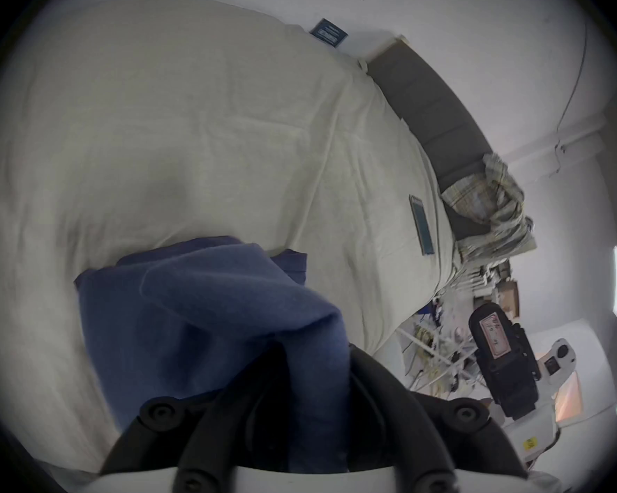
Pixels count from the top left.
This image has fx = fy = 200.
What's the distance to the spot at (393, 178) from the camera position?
0.43 m

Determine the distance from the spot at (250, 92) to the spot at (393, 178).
0.36 m

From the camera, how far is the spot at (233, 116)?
0.21 m

